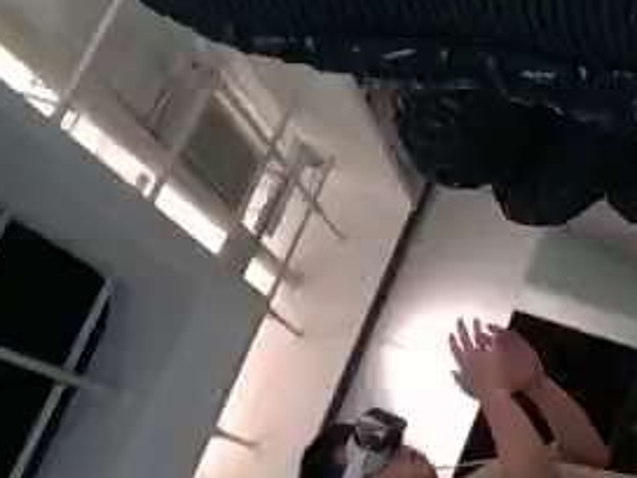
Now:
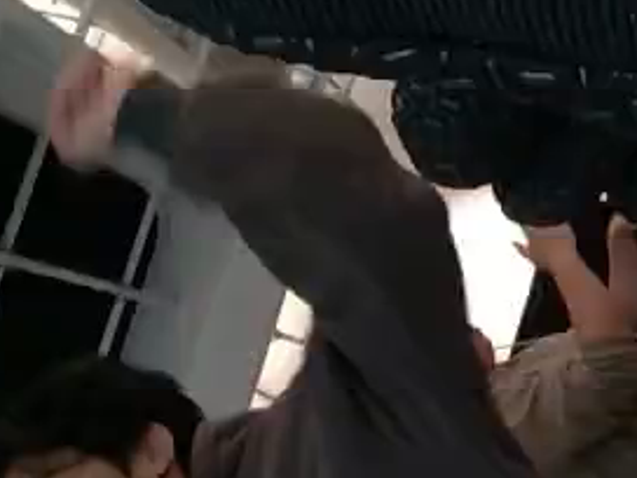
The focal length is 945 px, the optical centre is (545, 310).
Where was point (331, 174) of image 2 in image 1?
moved
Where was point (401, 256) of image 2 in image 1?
moved
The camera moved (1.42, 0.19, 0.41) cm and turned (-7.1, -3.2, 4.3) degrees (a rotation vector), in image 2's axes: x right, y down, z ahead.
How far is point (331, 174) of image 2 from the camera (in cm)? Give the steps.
Same point in image 1: it moved, so can't triangulate
Depth ≈ 55.1 cm
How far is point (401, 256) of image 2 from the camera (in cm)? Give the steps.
Same point in image 1: it moved, so can't triangulate
Depth ≈ 57.1 cm
